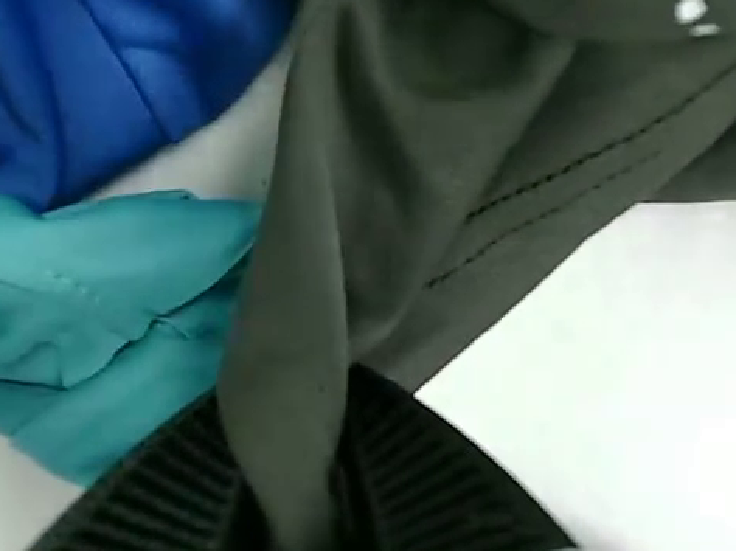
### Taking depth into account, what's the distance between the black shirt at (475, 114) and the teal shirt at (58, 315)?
Roughly 8.2 centimeters

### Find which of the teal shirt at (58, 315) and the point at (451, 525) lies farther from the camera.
The teal shirt at (58, 315)

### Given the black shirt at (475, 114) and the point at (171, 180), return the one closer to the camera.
The black shirt at (475, 114)

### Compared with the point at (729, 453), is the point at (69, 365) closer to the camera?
Yes

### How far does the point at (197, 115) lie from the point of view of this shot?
Roughly 15.2 centimeters

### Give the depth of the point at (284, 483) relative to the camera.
Roughly 10.5 centimeters

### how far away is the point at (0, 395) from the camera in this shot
Roughly 14.5 centimeters

